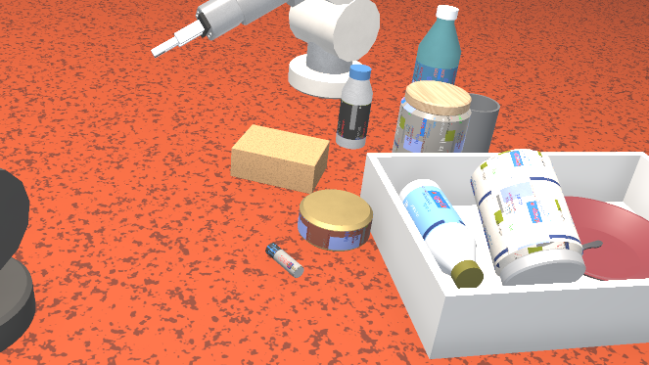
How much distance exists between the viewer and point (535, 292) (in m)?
0.58

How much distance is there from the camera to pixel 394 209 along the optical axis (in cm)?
68.5

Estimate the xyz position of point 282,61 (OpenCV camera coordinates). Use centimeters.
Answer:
(-8.1, -23.3, 123.8)

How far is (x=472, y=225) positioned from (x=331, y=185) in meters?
0.19

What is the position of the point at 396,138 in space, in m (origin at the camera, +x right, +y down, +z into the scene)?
(0.094, -0.057, 0.843)

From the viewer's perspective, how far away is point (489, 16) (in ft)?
5.54

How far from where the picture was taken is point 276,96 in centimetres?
108.8

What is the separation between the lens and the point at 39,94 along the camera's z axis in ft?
3.27

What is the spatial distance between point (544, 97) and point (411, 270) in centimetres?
70.6

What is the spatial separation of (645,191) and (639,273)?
0.509 ft

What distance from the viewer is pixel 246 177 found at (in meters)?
0.84

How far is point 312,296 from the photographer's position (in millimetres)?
654

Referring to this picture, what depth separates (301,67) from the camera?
1122 millimetres

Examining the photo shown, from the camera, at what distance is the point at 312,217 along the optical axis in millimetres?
716

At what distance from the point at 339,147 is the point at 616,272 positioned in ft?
1.32

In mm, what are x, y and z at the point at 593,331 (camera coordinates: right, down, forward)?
(257, 142, 624)
